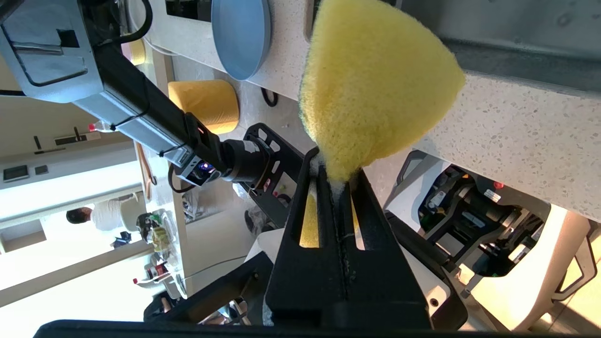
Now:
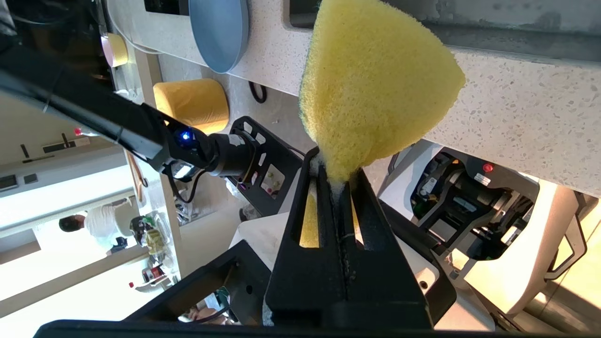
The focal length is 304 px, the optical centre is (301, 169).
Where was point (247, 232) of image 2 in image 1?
[266, 244]
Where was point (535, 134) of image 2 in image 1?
[557, 163]
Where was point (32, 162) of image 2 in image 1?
[43, 154]
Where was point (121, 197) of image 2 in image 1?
[128, 193]
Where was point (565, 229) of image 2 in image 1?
[575, 251]
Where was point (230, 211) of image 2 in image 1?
[236, 212]
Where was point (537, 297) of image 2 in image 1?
[543, 317]
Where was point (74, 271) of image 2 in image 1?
[78, 263]
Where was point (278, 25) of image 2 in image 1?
[300, 38]
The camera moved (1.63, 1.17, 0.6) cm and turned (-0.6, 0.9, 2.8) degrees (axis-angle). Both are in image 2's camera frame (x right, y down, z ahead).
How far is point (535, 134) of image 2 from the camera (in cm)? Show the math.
Match in image 1: (557, 163)
Lens distortion: small
Corrected for the turn = (557, 163) rotated by (0.6, -0.9, -2.8) degrees = (548, 148)
Shift in y = 148 - 134 = 14 px
Pixels from centre = 148 - 169 = -21 px
Depth = (focal length × move down - pixels from centre × move ahead) / shift = (304 × 1.17 - (-21) × 0.6) / 14 = (355.68 - (-12.6)) / 14 = 368.28 / 14 = 26.3 cm
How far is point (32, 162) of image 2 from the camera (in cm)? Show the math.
Match in image 1: (43, 154)
Lens distortion: small
Corrected for the turn = (43, 154) rotated by (0.6, -0.9, -2.8) degrees = (34, 164)
Shift in x = 34 - 32 = 2 px, too small to triangulate
Estimated depth ≈ 280.7 cm
